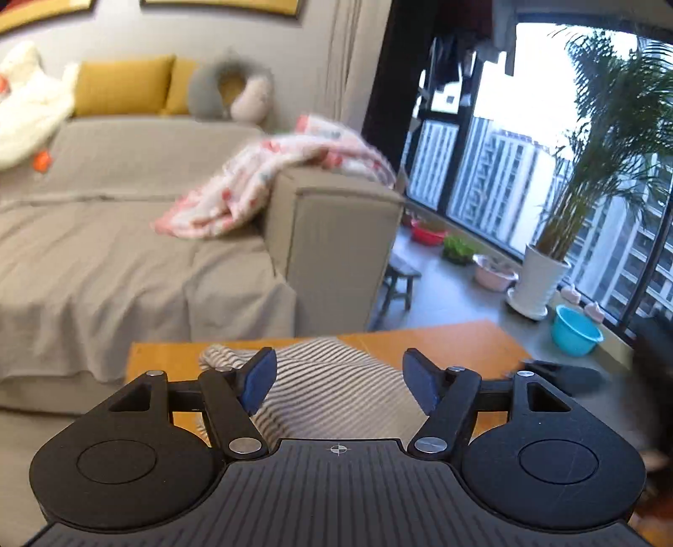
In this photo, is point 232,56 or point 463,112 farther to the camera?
point 463,112

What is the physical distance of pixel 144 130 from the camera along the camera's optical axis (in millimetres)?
824

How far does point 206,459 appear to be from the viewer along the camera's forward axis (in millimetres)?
55

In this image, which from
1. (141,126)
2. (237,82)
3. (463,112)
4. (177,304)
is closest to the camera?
(177,304)

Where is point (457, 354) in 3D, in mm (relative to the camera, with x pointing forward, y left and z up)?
(386, -158, -99)

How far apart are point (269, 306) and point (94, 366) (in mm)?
401

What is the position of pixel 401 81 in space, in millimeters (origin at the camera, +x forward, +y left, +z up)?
(958, -233, 712)

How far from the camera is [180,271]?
552 millimetres

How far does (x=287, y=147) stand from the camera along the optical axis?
0.66m

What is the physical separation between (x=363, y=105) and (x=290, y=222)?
24.02 inches

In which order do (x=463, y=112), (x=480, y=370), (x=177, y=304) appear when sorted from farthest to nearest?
(x=463, y=112) → (x=177, y=304) → (x=480, y=370)

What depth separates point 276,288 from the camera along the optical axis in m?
0.60

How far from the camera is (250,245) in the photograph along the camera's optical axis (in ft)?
2.24

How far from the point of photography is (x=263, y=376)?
108mm

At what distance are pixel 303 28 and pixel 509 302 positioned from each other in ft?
6.21

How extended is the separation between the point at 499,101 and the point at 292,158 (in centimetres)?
239.3

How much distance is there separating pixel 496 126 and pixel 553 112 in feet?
2.13

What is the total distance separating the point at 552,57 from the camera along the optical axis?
4.612 feet

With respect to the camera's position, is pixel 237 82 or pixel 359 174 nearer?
pixel 359 174

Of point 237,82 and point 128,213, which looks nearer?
point 128,213

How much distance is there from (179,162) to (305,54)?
2.308 ft

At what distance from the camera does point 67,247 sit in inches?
19.94

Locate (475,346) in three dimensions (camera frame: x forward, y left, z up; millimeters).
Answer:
(411, -197, -96)
